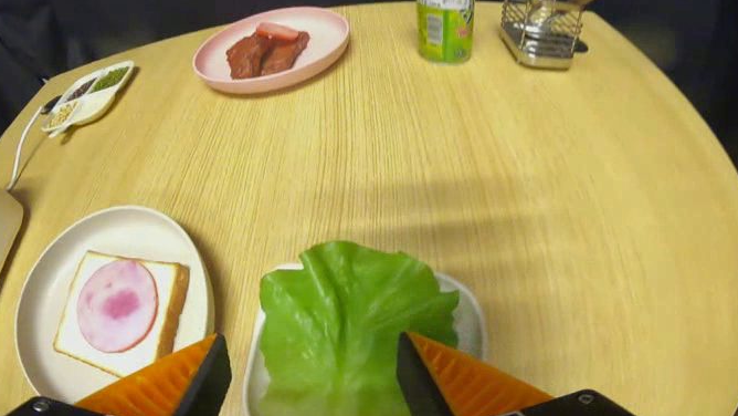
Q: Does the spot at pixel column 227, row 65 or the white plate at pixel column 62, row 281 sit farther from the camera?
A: The farther one is the spot at pixel column 227, row 65.
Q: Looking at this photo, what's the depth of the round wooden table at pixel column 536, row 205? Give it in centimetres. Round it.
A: Around 26 cm.
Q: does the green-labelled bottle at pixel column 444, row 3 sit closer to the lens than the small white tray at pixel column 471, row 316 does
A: No.
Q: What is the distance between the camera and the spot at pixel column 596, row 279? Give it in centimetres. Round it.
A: I'd say 22 cm.
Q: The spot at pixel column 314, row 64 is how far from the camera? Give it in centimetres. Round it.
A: Its depth is about 35 cm.
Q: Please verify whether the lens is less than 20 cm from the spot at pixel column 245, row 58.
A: No.
